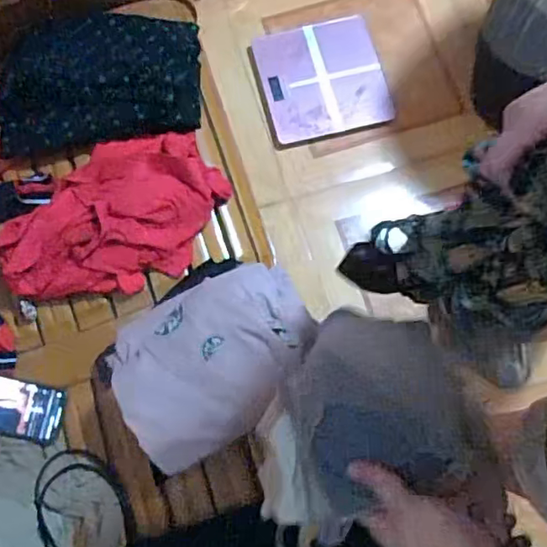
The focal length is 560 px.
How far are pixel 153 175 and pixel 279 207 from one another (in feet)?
1.33

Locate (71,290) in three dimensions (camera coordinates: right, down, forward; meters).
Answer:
(-0.284, 0.024, 0.765)

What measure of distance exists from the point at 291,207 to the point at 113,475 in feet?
2.01

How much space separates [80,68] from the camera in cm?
79.4

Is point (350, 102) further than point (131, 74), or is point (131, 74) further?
point (350, 102)

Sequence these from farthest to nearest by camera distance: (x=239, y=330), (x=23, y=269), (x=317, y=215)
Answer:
(x=317, y=215)
(x=23, y=269)
(x=239, y=330)

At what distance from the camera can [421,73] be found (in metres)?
1.24

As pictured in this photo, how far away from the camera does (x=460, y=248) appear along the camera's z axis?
0.52 m

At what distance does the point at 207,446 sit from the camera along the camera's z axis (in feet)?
2.22

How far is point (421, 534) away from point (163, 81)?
0.68 meters

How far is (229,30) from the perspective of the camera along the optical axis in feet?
3.93

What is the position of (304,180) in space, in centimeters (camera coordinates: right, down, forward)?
(6.1, -18.9, 115.2)

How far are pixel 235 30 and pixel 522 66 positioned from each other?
566 millimetres

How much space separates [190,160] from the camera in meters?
0.77

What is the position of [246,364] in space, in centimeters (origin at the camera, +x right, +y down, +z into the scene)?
(-3.3, 11.0, 67.9)

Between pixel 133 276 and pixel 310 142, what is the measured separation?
21.96 inches

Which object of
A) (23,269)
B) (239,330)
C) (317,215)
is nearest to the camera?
(239,330)

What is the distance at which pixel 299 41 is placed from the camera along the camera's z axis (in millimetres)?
1209

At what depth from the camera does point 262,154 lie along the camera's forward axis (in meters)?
1.15

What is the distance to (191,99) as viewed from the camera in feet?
2.75

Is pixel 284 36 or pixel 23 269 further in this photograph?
pixel 284 36

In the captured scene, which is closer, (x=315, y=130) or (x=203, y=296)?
(x=203, y=296)

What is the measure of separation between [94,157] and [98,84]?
11.2 cm
